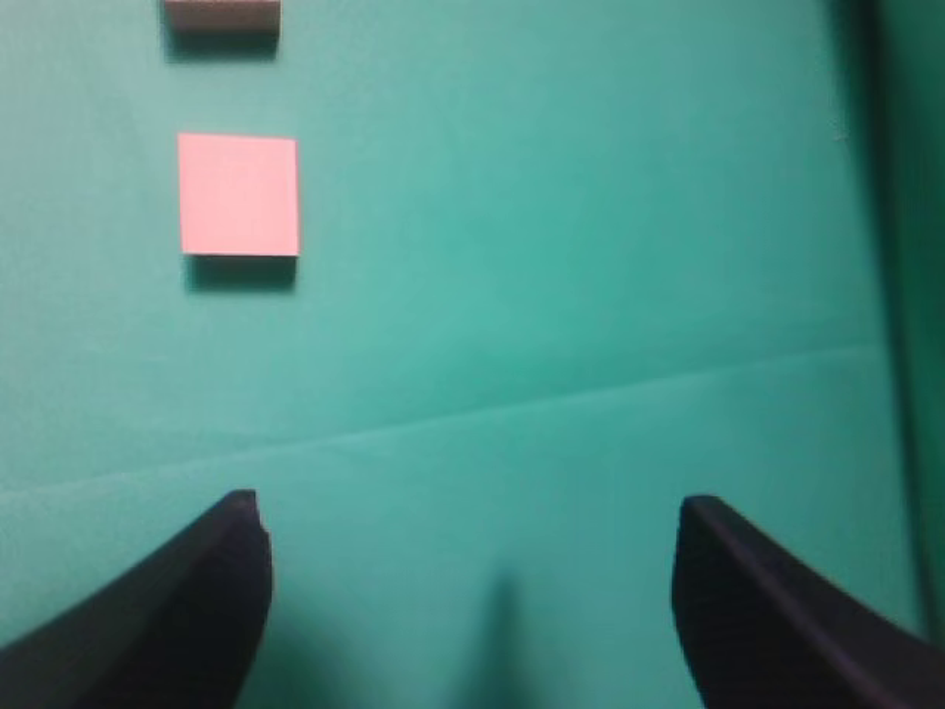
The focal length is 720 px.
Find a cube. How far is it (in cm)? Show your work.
Pixel: (238, 177)
Edges: (239, 136), (239, 254)
Span in the image = 254 - 136 = 118 px
True span ≈ 3.1 cm
Distance from the camera = focal length * true span / span in the image = 720 * 3.1 / 118 = 18.9 cm
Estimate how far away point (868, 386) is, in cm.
28.7
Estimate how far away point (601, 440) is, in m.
0.259
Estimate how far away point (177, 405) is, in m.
0.220
